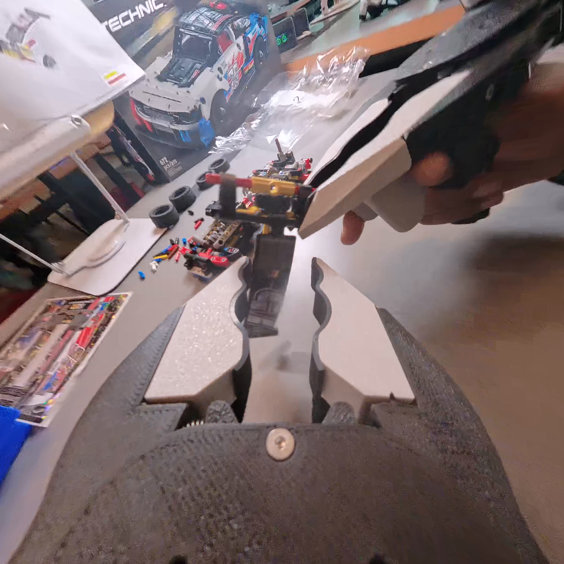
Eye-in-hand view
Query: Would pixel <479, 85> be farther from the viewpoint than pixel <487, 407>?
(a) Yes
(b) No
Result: (b) No
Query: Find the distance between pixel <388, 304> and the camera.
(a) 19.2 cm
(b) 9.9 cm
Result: (a) 19.2 cm
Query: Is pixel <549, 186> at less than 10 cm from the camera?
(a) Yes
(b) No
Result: (b) No
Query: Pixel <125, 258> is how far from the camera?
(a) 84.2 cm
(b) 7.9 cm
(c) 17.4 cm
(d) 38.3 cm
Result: (d) 38.3 cm
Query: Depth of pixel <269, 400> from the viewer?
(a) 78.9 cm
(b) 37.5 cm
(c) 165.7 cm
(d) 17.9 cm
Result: (d) 17.9 cm
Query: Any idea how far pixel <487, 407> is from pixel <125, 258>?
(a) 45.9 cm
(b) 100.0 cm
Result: (a) 45.9 cm
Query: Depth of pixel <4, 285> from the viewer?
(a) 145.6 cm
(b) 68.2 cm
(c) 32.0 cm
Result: (a) 145.6 cm
